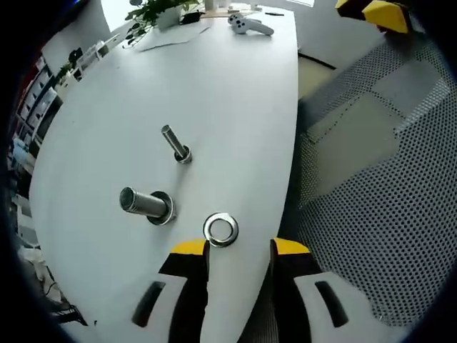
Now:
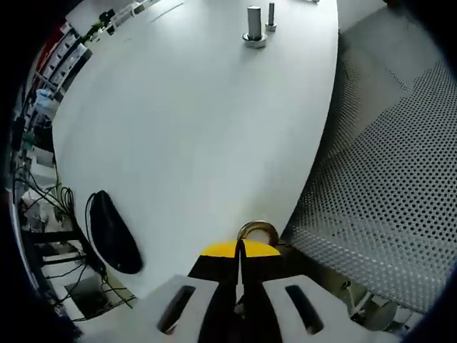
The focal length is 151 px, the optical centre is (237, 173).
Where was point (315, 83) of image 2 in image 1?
[237, 281]
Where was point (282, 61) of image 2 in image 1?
hidden
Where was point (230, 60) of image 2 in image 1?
[144, 253]
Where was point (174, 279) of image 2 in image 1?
on the gripper
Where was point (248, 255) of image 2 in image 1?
on the gripper
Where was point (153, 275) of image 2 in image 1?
out of view
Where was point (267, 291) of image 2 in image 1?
on the gripper
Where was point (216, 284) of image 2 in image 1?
on the gripper
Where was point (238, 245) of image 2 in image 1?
on the gripper
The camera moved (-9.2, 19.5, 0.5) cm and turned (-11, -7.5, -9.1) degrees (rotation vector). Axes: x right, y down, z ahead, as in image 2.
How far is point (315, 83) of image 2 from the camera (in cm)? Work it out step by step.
Match in image 1: (237, 281)
Lens distortion: too large to triangulate
Estimated depth ≈ 14.1 cm
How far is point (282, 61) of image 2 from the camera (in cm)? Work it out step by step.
Match in image 1: hidden, so can't triangulate
Estimated depth ≈ 15.0 cm
